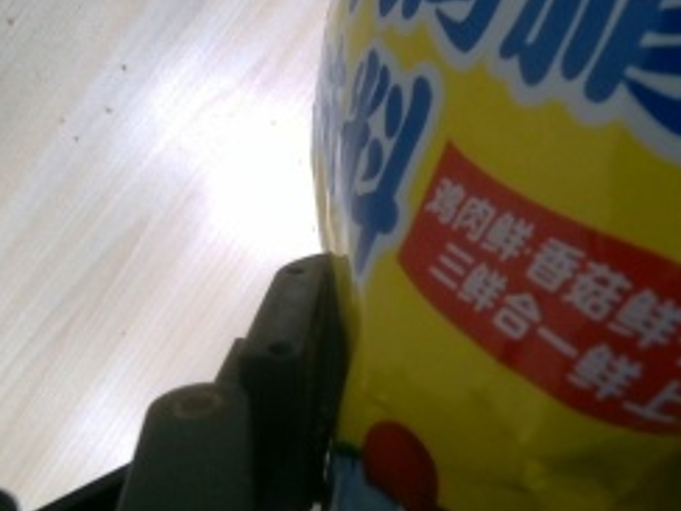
> Can you estimate how far point (x=152, y=308) is from the table located at (x=4, y=208)?
(A) 12 centimetres (B) 7 centimetres
(A)
> What's the camera's distance to point (x=274, y=425)?
(A) 4 centimetres (B) 8 centimetres
(B)
> Of point (x=51, y=219) and point (x=152, y=308), which is a longer way from the camera?
(A) point (x=152, y=308) (B) point (x=51, y=219)
(A)
> Please report the distance between the lens and the table located at (x=4, y=208).
(A) 21 centimetres (B) 10 centimetres
(A)
